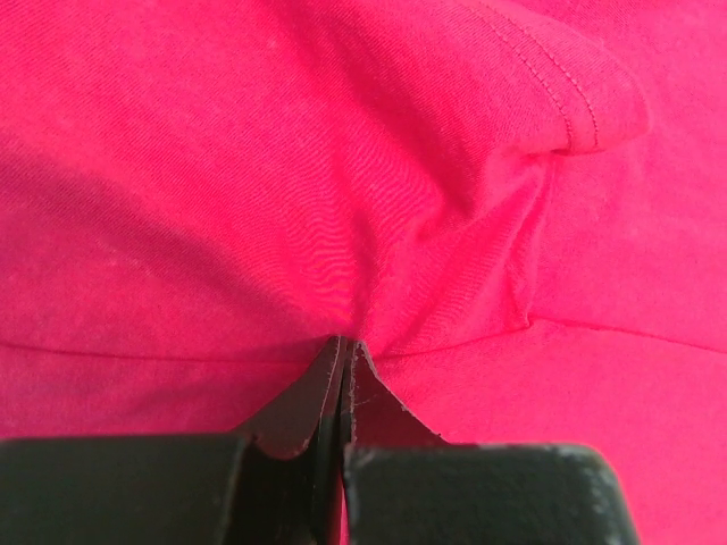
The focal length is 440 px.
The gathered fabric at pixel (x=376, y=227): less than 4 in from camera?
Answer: no
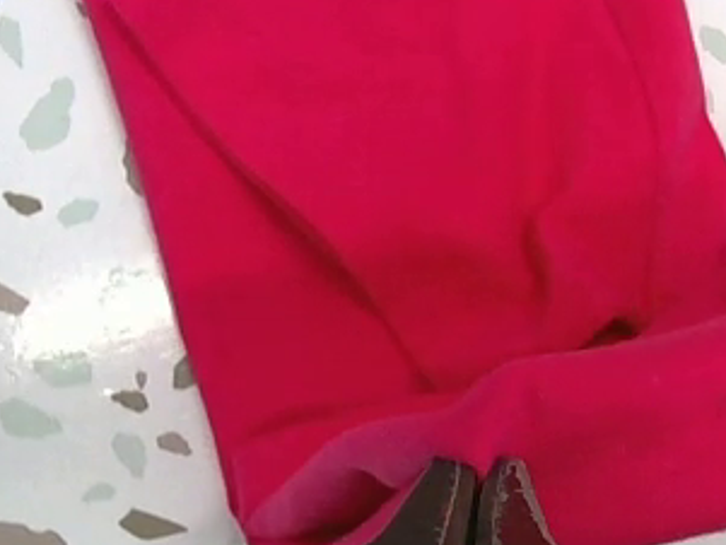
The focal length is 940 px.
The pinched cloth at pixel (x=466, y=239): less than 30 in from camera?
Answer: yes
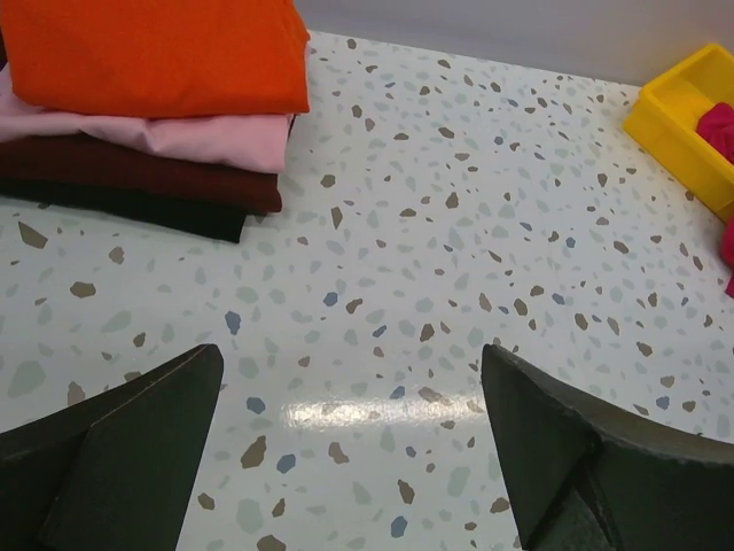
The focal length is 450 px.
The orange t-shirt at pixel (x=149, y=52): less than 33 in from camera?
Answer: yes
